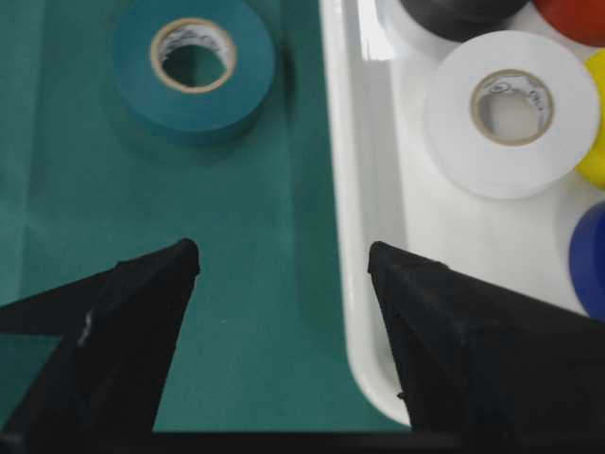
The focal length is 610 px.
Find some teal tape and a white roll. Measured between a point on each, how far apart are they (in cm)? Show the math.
Teal tape: at (215, 115), depth ≈ 26.8 cm
White roll: at (498, 66), depth ≈ 27.6 cm
Difference in the image plane ≈ 12.9 cm
Depth difference = 27.6 − 26.8 = 0.8 cm
Distance = √(difference in the image plane² + depth difference²) = √(12.9² + 0.8²) = 12.9 cm
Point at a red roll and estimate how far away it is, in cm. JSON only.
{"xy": [579, 19], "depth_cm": 30.8}
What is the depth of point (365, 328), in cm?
23.3
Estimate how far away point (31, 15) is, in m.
0.285
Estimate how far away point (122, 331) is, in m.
0.101
